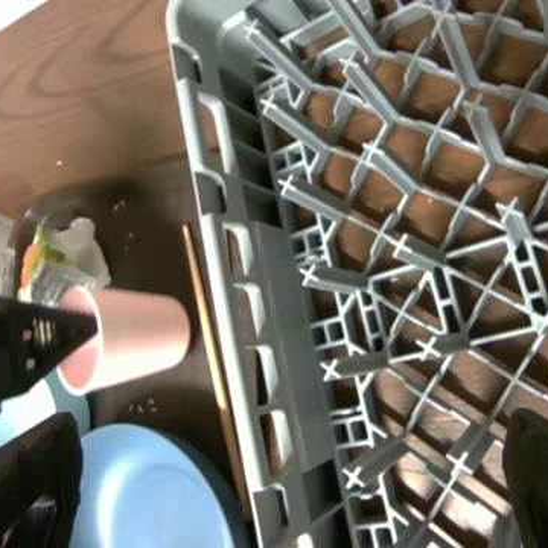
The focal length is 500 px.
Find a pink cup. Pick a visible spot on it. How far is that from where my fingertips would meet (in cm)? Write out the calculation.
Where the fingertips would meet: pixel (294, 453), depth ~ 9.5 cm
Pink cup: pixel (136, 347), depth ~ 36.4 cm
Ahead = object depth - fingertip depth = 36.4 - 9.5 = 26.9 cm
Right of the fingertips ~ -11.7 cm
Down from the fingertips ~ 2.1 cm
Distance = sqrt(ahead**2 + right**2 + down**2) = sqrt(26.9**2 + (-11.7)**2 + 2.1**2) = 29.4 cm
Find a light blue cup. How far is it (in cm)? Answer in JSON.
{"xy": [47, 398], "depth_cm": 43.2}
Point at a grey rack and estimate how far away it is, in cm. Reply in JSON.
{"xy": [318, 471], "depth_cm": 31.3}
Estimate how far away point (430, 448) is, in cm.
31.1
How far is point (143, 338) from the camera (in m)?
0.369
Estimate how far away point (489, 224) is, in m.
0.302
